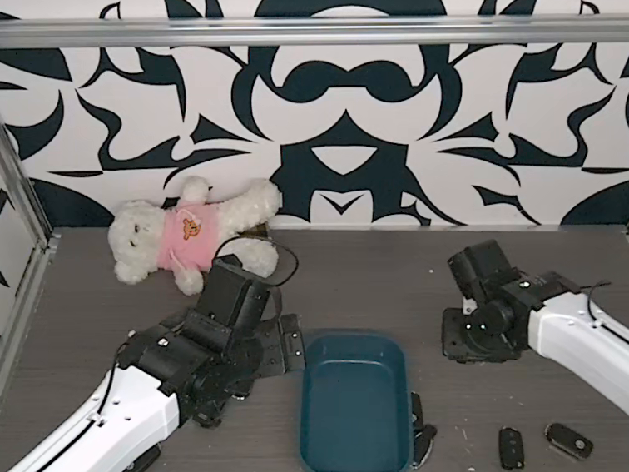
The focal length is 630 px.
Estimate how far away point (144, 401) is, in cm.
51.3
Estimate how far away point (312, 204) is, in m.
1.23
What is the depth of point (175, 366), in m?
0.55
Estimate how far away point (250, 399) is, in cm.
98.3
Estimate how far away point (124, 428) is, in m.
0.50
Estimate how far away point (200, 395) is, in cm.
56.1
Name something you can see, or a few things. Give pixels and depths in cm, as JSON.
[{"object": "black key beside box", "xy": [423, 433], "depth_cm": 95.0}]
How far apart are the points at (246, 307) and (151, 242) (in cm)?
53.2
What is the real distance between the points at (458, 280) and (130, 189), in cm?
69.6
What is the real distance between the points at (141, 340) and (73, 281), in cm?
62.9
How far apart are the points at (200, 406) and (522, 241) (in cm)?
87.7
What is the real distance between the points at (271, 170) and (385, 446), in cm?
53.9
